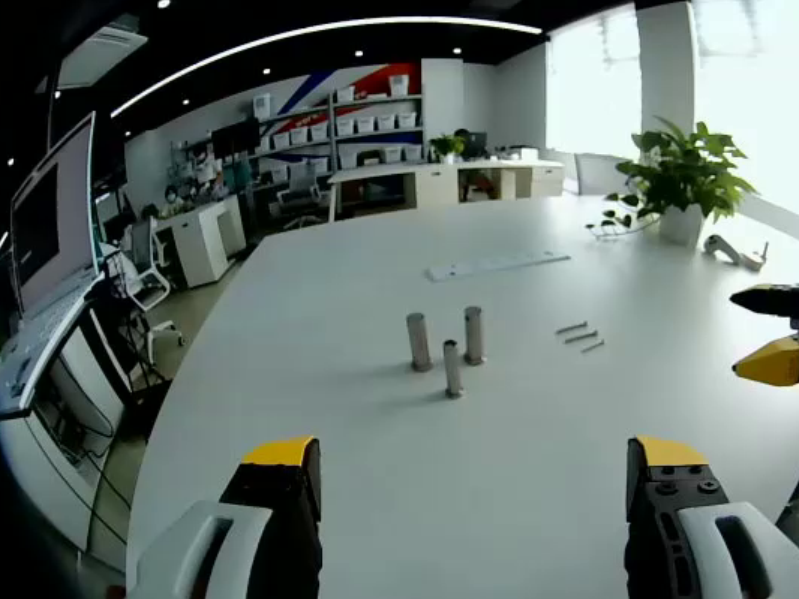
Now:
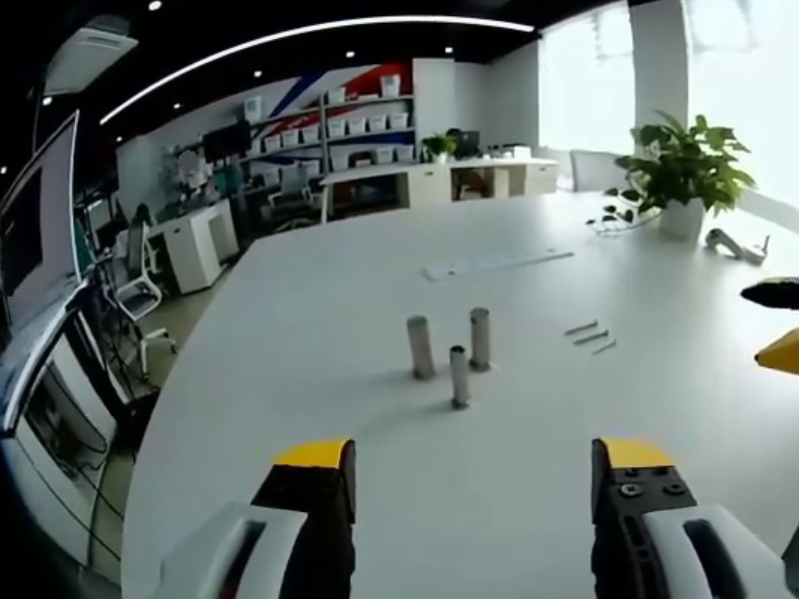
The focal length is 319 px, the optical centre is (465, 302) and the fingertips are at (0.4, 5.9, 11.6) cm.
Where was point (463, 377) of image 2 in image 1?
[455, 370]
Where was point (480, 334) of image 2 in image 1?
[473, 331]
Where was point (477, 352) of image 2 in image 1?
[471, 347]
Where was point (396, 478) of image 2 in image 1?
[389, 463]
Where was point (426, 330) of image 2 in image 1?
[423, 325]
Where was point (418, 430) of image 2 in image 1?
[413, 420]
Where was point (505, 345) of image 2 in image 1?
[498, 341]
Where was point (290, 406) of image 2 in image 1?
[292, 396]
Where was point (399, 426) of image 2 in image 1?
[395, 416]
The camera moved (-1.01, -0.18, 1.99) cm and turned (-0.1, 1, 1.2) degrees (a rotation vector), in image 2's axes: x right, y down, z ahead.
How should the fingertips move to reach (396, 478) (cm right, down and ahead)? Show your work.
In image 1: (389, 463)
Lens distortion: too large to triangulate
Depth ≈ 21.5 cm
Right of the camera ≈ -5.3 cm
Down from the camera ≈ 13.6 cm
From the fingertips = (right, down, depth) − fingertips = (-5.3, 13.6, 21.5) − (0.4, 5.9, 11.6) = (-5.7, 7.7, 9.9) cm
Between the fingers? no
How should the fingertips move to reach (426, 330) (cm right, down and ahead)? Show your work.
In image 1: (423, 325)
Lens distortion: small
Without the rotation = (423, 325) rotated by (0.1, -1, -1.2) degrees = (418, 325)
Parallax in x = 418 − 426 = -8 px, too small to triangulate
Depth ≈ 29.6 cm
Right of the camera = (x − centre x) × depth / focal length = (426 − 465) × 29.6 / 319 = -3.6 cm
Down from the camera = (y − centre y) × depth / focal length = (330 − 302) × 29.6 / 319 = 2.6 cm
From the fingertips = (right, down, depth) − fingertips = (-3.6, 2.6, 29.6) − (0.4, 5.9, 11.6) = (-4.0, -3.3, 18.0) cm
Between the fingers? no
